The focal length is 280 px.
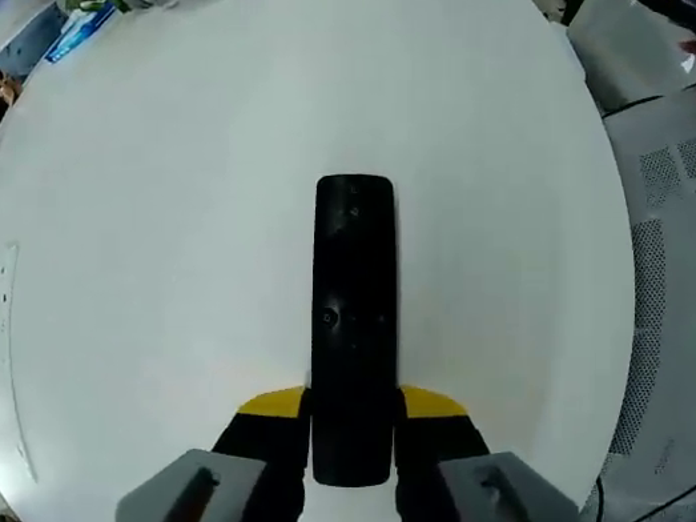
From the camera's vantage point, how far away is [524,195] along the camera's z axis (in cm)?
14.6

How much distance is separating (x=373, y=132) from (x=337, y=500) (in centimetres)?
20.7

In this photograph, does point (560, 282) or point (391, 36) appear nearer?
point (560, 282)

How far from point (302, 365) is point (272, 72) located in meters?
0.19

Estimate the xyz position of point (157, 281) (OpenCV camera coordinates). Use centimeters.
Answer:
(-10.6, 1.1, 13.1)

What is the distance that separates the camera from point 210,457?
0.173 ft

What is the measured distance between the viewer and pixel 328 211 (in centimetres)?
12.8

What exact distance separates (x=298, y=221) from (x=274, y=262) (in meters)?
0.02

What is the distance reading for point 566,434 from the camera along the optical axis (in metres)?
0.12

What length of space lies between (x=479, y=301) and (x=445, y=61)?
176 mm

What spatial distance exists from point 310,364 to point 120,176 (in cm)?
18.0

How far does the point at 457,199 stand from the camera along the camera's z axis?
5.64 inches

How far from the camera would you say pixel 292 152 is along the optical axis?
146 mm

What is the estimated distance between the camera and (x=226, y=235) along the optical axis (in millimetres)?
136

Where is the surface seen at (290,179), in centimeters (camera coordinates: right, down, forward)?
(-3.0, -4.3, 14.3)

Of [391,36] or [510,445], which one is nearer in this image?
[510,445]

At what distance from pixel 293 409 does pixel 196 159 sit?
0.480 ft

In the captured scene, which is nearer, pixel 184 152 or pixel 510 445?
pixel 510 445

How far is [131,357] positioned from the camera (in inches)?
4.79

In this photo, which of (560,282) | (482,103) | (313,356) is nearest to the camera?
(313,356)

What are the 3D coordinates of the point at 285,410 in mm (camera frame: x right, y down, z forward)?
(-22, 51, 86)

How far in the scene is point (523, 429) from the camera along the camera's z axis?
11.9cm

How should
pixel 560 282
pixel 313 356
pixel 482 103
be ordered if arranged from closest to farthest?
pixel 313 356 → pixel 560 282 → pixel 482 103
